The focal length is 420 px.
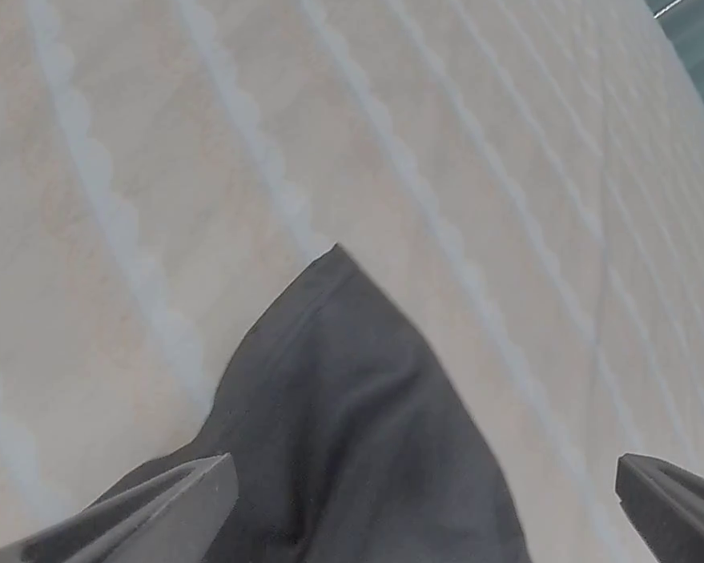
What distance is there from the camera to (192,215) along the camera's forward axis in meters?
0.180

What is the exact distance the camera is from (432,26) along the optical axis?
28.4cm

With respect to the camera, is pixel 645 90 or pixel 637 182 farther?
pixel 645 90

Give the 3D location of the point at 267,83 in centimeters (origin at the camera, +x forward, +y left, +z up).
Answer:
(21.1, 4.8, 10.5)

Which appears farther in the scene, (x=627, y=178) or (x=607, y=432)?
(x=627, y=178)

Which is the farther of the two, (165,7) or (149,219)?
(165,7)

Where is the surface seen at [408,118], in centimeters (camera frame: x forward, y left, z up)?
(24.9, -3.4, 10.3)

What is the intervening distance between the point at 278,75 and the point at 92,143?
0.103 m

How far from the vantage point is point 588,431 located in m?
0.253

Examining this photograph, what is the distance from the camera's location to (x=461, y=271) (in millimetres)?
237

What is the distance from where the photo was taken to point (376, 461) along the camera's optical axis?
0.583 feet

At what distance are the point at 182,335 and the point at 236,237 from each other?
0.049 m

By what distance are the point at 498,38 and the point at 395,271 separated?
0.859 feet

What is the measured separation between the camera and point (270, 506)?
6.23 inches

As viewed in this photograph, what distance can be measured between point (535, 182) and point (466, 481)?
219 millimetres

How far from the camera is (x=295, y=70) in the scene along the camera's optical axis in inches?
8.69

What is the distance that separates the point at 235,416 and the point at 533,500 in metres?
0.182

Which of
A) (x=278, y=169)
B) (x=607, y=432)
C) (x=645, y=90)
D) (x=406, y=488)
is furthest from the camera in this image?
(x=645, y=90)

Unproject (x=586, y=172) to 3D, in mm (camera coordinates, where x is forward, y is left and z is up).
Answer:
(330, -211, 99)

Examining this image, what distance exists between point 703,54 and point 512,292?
4.345ft

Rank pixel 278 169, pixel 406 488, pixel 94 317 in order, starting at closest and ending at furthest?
pixel 94 317, pixel 406 488, pixel 278 169

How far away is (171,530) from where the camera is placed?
3.02 inches

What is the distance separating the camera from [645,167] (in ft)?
1.326
